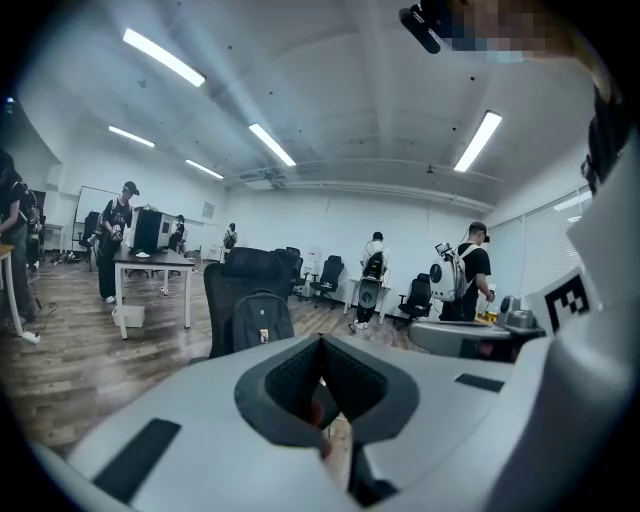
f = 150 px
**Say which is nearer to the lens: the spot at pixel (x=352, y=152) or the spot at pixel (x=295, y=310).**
the spot at pixel (x=295, y=310)

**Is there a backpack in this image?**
yep

